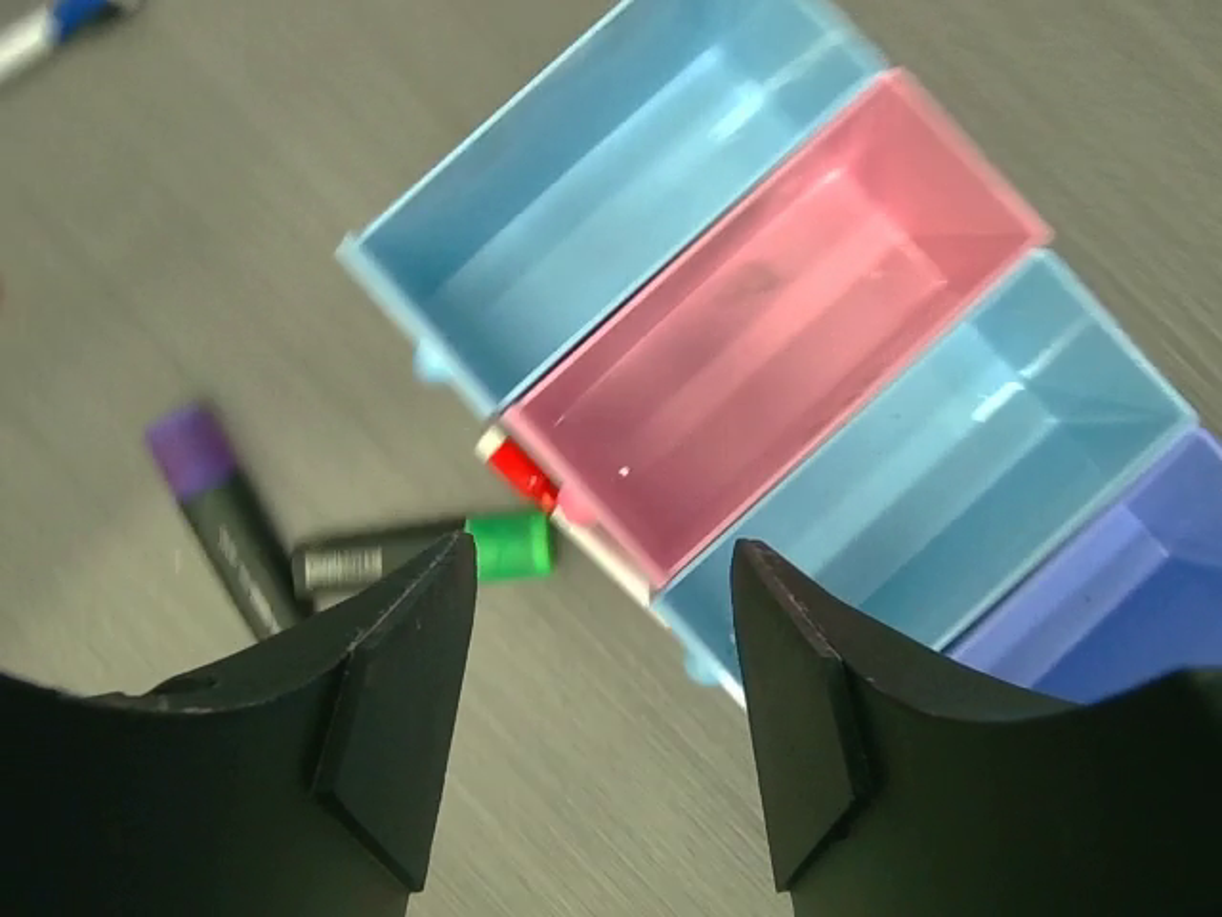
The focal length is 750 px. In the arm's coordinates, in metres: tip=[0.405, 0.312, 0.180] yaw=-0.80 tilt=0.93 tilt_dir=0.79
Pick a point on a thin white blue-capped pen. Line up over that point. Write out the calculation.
Thin white blue-capped pen: at (41, 33)
Where the gripper would land: (612, 521)
Error right in the image: about -0.249 m
Error up in the image: about 0.206 m
Image right, in the arm's axes = (cos(yaw), sin(yaw)) = (cos(-0.80), sin(-0.80)) = (0.697, -0.717)
Image up, in the arm's axes = (-sin(yaw), cos(yaw)) = (0.717, 0.697)
Move = error right * image right + error up * image up = -0.249 * (0.697, -0.717) + 0.206 * (0.717, 0.697) = (-0.026, 0.322) m
Goal = tip + move = (0.405, 0.312) + (-0.026, 0.322) = (0.379, 0.634) m
Length of the move = sqrt((-0.026)^2 + 0.322^2) = 0.323 m
Already lined up (within 0.02 m)? 0.323 >= 0.02, so no
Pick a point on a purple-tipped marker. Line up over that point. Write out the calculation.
Purple-tipped marker: at (188, 444)
Where the gripper would land: (612, 521)
Error right in the image: about -0.175 m
Error up in the image: about 0.029 m
Image right, in the arm's axes = (cos(yaw), sin(yaw)) = (cos(-0.80), sin(-0.80)) = (0.697, -0.717)
Image up, in the arm's axes = (-sin(yaw), cos(yaw)) = (0.717, 0.697)
Move = error right * image right + error up * image up = -0.175 * (0.697, -0.717) + 0.029 * (0.717, 0.697) = (-0.101, 0.146) m
Goal = tip + move = (0.405, 0.312) + (-0.101, 0.146) = (0.304, 0.458) m
Length of the move = sqrt((-0.101)^2 + 0.146^2) = 0.178 m
Already lined up (within 0.02 m)? 0.178 >= 0.02, so no
